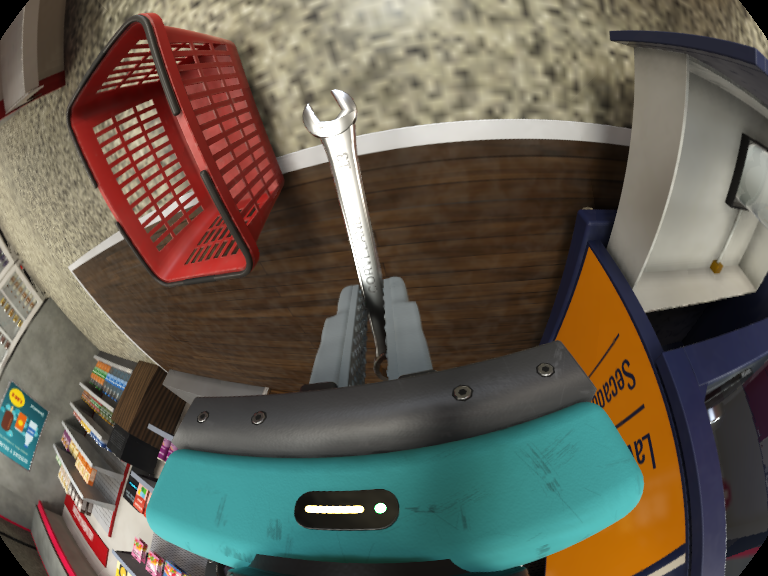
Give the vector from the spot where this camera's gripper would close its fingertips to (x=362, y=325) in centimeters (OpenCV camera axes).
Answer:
(-0.5, 1.3, -2.4)

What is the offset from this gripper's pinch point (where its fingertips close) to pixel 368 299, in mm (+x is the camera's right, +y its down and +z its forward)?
(-4, 1, -2)

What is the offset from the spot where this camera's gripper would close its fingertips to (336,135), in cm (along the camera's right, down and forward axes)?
(-2.0, -8.5, -2.5)

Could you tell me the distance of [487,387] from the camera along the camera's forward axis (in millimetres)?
56

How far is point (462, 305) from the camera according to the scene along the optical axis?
71.4 centimetres

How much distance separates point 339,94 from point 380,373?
0.161m

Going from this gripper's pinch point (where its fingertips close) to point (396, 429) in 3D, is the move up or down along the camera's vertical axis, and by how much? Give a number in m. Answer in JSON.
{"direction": "down", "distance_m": 0.024}

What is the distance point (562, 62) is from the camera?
0.279 meters

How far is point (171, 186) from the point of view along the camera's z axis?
0.440 meters

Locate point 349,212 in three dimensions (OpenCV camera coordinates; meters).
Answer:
(-0.018, -0.039, 0.139)

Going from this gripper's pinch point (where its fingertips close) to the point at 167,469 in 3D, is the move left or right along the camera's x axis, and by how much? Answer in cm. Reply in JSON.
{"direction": "left", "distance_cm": 5.0}

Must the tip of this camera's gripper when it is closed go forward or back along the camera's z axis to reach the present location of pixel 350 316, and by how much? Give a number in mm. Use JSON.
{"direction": "back", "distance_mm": 32}

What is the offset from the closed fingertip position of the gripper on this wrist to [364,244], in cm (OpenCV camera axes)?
(-0.5, -2.8, -1.0)

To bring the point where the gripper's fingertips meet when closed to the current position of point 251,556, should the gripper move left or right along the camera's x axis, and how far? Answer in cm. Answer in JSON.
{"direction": "left", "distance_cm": 1.9}

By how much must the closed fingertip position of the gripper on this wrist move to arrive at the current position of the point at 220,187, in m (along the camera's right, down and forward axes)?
(-0.203, -0.133, 0.140)

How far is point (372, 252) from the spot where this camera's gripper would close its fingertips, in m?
0.025

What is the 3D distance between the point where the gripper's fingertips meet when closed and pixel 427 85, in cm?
40.3

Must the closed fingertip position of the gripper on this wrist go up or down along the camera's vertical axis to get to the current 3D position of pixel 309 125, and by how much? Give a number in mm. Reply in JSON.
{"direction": "up", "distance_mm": 92}
